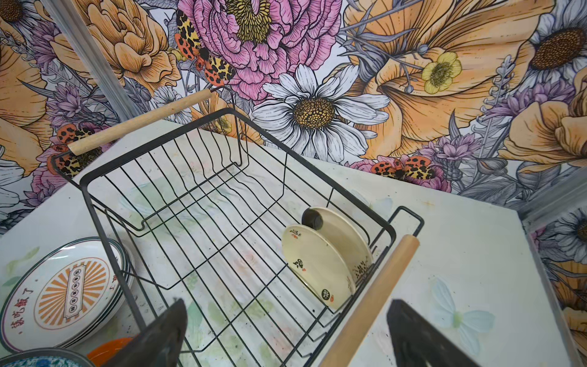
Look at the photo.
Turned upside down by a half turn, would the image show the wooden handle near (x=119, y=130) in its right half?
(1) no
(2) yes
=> (2) yes
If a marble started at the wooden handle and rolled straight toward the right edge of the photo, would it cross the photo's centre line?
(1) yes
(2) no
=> (1) yes
